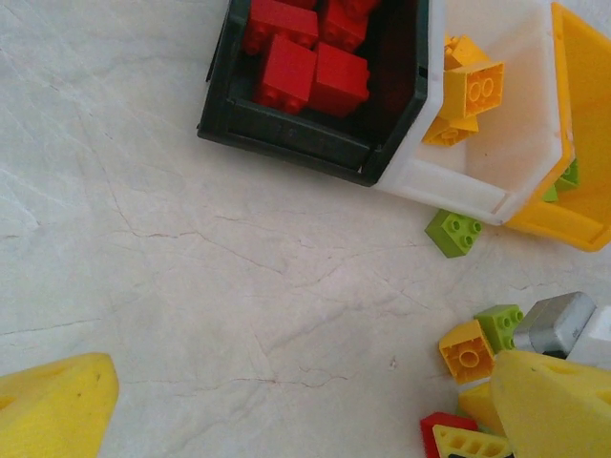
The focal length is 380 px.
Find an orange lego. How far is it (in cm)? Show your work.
Location: (465, 348)
Opposite edges: (446, 363), (488, 343)
Span in pixels = √((488 − 446)² + (363 − 343)²) = 47 px
True span ≈ 3.3 cm
Distance from the camera = focal length × true span / span in pixels = 380 × 3.3 / 47 = 26.7 cm
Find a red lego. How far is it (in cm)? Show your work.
Location: (289, 64)
Opposite edges: (262, 68), (311, 81)
Span in pixels = √((311 − 262)² + (81 − 68)²) = 51 px
True span ≈ 3.3 cm
Distance from the camera = focal length × true span / span in pixels = 380 × 3.3 / 51 = 24.6 cm
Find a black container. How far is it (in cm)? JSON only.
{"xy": [353, 148], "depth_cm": 23.7}
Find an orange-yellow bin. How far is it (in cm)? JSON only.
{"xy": [578, 219], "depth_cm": 31.5}
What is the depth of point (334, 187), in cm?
27.6
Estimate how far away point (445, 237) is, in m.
0.293
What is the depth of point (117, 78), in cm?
22.9
